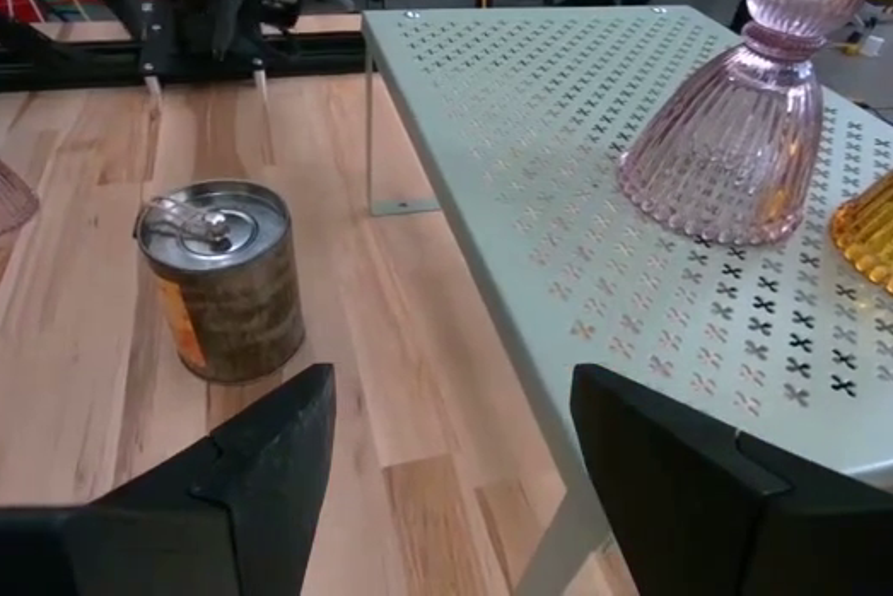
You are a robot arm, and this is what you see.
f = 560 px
Along the gripper's axis, how far is the tin at 214,229 ahead of the jaws? Use a full sentence. For the fingertips to be even with the tin at 214,229, the arm must advance 6.9 inches.
How far is the tin at 214,229 displaced sideways from the gripper fingers? Use a full sentence. The left/right displacement of the tin at 214,229 relative to the tool tip is 4.4 inches to the left.
